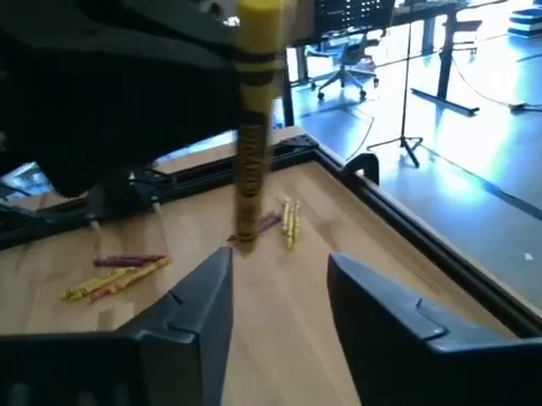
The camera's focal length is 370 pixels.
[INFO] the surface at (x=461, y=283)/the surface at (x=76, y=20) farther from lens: The surface at (x=461, y=283)
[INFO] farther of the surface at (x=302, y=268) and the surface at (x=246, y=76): The surface at (x=302, y=268)
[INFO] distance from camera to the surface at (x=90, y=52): 82 mm
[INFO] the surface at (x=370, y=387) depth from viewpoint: 79 mm
